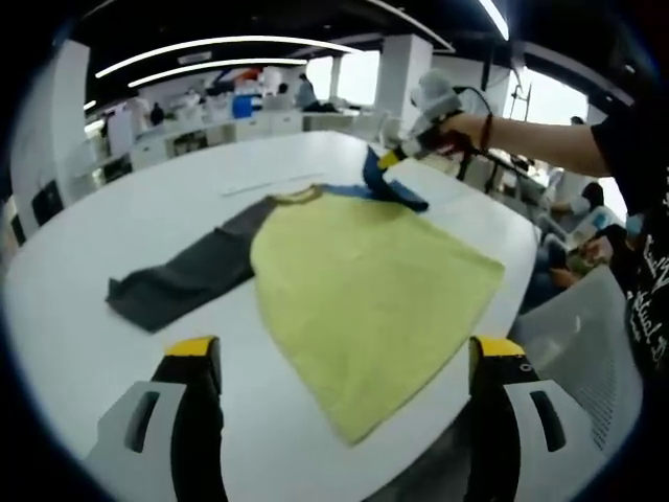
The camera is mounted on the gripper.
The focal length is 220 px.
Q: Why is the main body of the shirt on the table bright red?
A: It isn't red; it's yellow-green.
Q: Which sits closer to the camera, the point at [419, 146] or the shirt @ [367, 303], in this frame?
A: The shirt @ [367, 303]
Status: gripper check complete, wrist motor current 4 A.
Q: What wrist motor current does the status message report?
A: 4 A
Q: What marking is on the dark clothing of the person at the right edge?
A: White lettering
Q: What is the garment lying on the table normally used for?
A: It is worn to cover the upper body.
